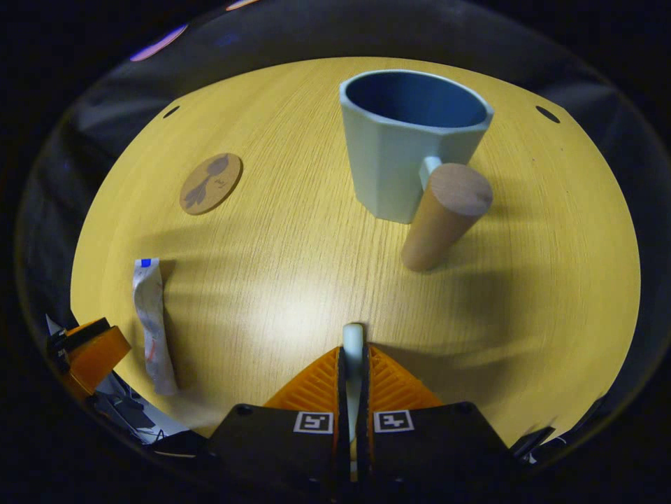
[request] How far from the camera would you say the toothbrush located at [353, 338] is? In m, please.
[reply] 0.132m
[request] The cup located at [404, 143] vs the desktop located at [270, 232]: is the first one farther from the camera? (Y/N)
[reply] N
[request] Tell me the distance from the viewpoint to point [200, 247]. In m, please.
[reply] 0.184m
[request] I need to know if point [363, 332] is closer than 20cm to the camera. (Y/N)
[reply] Y
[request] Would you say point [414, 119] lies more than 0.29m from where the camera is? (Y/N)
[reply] N
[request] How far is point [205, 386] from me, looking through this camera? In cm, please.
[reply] 14.2cm
